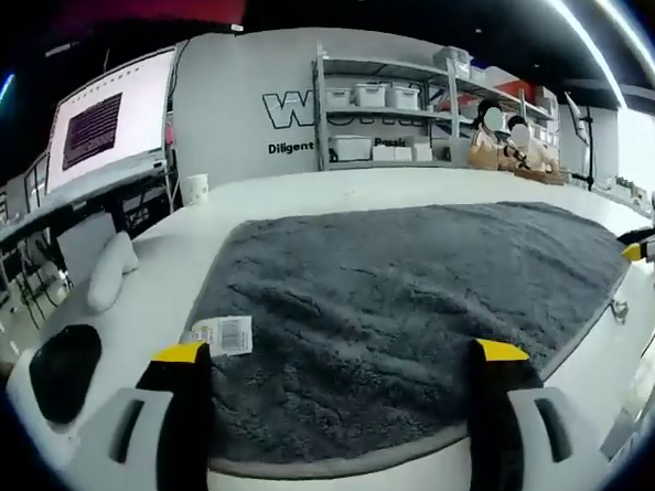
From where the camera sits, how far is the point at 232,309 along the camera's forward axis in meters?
0.155

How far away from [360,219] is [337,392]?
261 millimetres

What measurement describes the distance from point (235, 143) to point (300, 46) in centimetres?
146.1

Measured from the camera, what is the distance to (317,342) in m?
0.125

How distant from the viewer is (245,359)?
113 mm

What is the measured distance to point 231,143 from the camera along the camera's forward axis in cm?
238.9

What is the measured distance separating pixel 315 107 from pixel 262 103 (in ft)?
2.068

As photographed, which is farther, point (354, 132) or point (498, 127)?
point (354, 132)

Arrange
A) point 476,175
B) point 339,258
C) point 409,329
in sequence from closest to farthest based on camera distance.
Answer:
point 409,329 → point 339,258 → point 476,175

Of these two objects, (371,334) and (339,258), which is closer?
(371,334)

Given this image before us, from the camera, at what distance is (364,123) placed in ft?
8.444

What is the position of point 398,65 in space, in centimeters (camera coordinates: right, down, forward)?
(73.6, -192.4, 185.9)

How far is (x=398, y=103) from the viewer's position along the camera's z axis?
1.970 m

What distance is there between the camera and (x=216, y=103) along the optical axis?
2.143 meters

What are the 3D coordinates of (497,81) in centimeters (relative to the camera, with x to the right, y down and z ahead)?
(308.2, -302.4, 257.6)

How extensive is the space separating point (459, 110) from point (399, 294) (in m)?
3.459

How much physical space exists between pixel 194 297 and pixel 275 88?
282.9 centimetres

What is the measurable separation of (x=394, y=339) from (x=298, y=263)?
0.401 feet

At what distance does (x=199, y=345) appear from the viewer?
0.093 metres

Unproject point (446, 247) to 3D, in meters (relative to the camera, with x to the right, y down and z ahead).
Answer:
(0.125, 0.003, 0.224)

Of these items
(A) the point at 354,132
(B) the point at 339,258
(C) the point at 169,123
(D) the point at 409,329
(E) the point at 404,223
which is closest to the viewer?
(D) the point at 409,329

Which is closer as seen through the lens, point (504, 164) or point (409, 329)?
point (409, 329)

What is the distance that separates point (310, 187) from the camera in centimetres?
65.6
